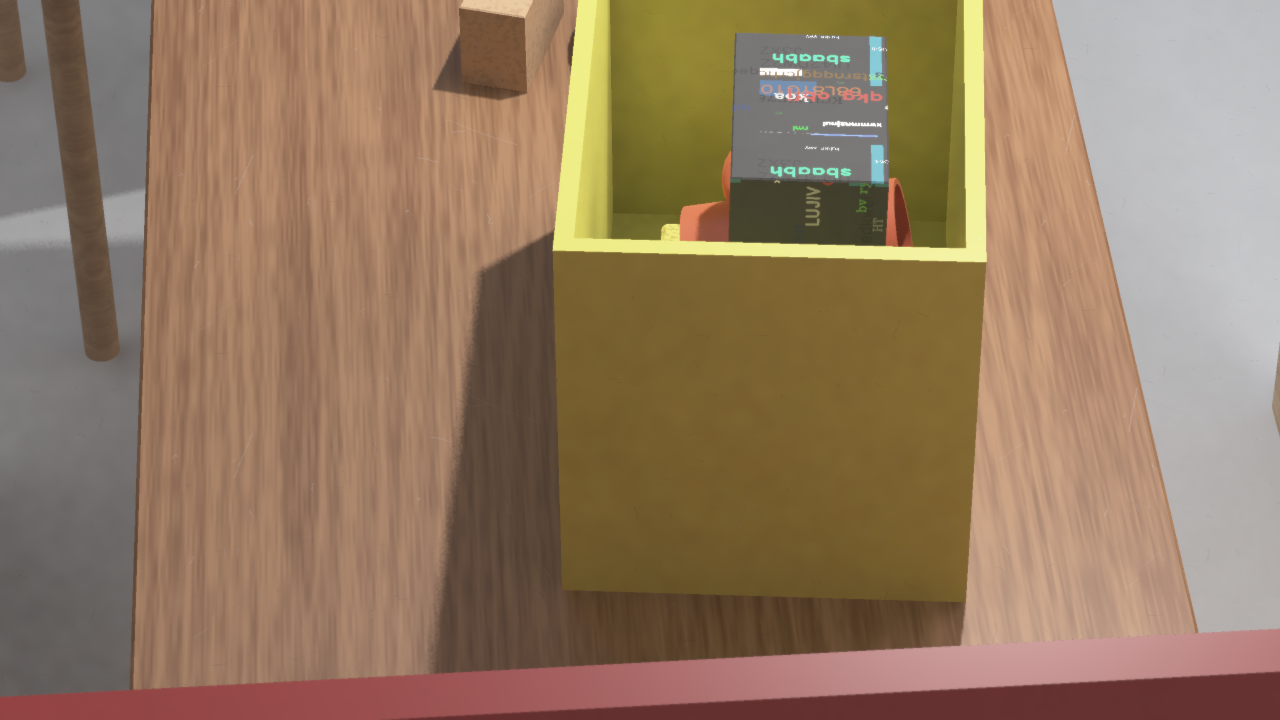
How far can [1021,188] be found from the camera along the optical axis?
2.35 meters

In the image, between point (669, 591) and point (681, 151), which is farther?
point (681, 151)

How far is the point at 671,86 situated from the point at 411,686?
889 mm

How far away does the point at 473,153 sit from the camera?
238.2cm

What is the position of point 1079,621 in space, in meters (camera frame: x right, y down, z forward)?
(0.216, 0.129, 2.102)

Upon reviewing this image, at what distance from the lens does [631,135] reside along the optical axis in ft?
7.55

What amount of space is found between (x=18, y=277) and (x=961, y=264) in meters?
1.64

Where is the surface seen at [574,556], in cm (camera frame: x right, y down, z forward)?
(-3.2, 9.7, 210.6)

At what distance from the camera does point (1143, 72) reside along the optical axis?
3.66 metres

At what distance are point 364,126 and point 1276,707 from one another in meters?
1.05

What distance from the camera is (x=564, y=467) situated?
6.780 ft

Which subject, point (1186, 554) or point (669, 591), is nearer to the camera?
point (669, 591)

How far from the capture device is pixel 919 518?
2077 millimetres

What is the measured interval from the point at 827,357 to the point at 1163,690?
593mm

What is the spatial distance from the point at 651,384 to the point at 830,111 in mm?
163

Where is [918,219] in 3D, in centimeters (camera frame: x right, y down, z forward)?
(15.2, -7.7, 232.9)

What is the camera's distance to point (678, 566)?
2.11 meters

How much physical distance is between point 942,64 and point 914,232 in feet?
0.36

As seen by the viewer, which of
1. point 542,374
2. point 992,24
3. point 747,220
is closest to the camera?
point 747,220

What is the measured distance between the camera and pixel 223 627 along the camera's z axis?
210.4cm

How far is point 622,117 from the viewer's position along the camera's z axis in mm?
2293

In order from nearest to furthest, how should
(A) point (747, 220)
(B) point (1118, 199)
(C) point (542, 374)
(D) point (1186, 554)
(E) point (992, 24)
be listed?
(A) point (747, 220)
(C) point (542, 374)
(E) point (992, 24)
(D) point (1186, 554)
(B) point (1118, 199)

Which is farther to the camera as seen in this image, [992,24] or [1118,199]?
[1118,199]
